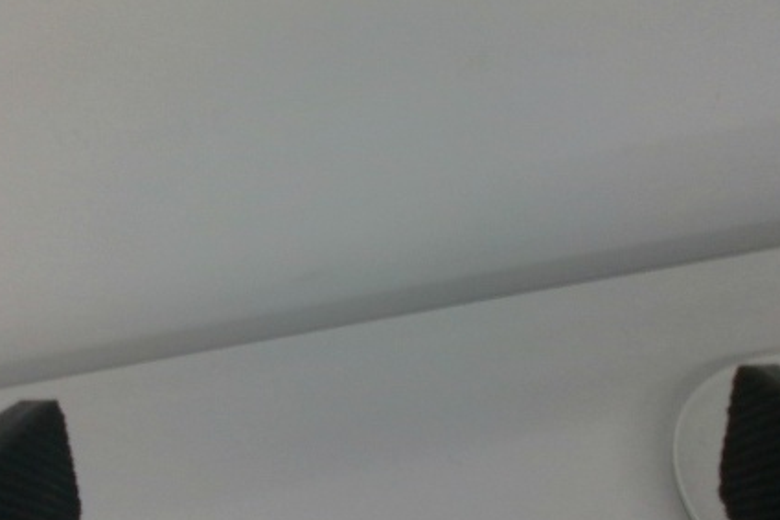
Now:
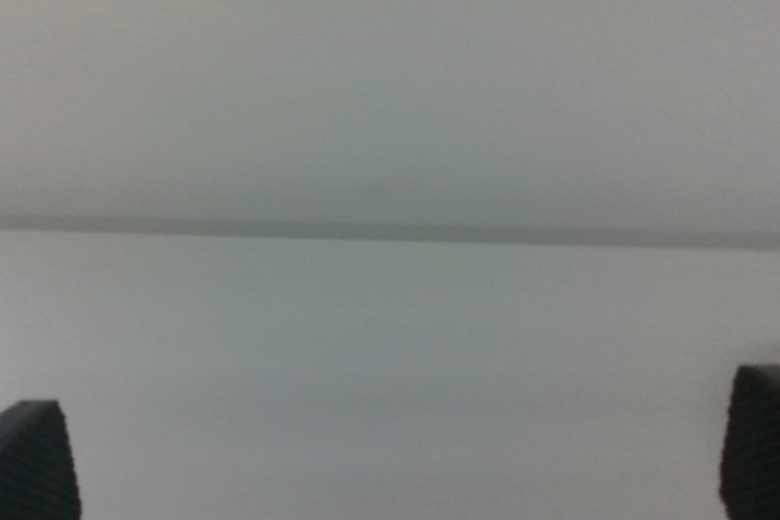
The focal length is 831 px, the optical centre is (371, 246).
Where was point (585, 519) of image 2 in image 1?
out of view
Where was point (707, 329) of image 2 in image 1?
[616, 362]
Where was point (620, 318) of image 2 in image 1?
[538, 368]
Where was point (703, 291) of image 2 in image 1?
[610, 320]
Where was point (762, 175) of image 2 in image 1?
[648, 187]
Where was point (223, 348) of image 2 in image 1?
[181, 487]
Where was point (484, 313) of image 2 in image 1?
[415, 391]
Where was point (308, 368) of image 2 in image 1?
[262, 491]
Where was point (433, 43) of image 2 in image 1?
[317, 145]
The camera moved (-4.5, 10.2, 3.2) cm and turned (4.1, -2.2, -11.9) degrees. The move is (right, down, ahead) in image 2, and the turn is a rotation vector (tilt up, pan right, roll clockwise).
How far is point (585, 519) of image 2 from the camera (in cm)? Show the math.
Same point in image 1: out of view, so can't triangulate
Depth ≈ 39.9 cm
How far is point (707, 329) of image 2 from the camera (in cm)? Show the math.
Same point in image 1: (616, 362)
Lens distortion: small
Without the rotation = (616, 362) rotated by (-4.1, 2.2, 11.9) degrees = (618, 478)
Shift in y = 478 - 329 = 149 px
Pixels from centre = 478 - 246 = 232 px
Depth = (focal length * move down - pixels from centre * move ahead) / shift = (831 * 10.2 - 232 * 3.2) / 149 = (8476.2 - 742.4) / 149 = 7733.8 / 149 = 51.9 cm
